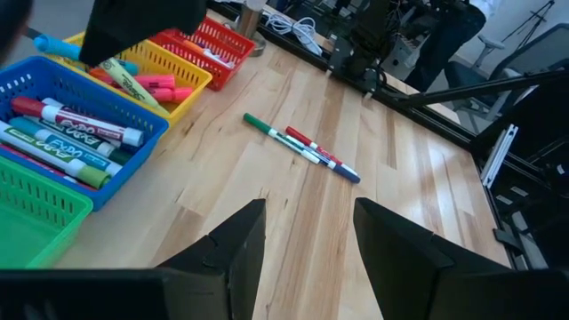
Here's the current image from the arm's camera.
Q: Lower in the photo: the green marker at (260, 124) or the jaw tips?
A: The jaw tips.
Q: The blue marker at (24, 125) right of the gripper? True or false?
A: false
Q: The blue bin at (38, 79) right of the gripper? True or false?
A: false
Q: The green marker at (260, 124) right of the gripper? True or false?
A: false
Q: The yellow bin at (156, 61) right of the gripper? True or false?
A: false
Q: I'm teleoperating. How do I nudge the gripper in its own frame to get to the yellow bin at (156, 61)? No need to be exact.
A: Left: 19cm, up: 5cm, forward: 32cm.
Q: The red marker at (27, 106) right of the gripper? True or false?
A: false
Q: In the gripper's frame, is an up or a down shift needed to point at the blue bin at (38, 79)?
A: Up.
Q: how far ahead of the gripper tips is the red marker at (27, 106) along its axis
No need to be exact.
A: Roughly 19cm.
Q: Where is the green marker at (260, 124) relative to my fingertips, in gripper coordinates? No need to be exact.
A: Left: 5cm, down: 4cm, forward: 34cm.
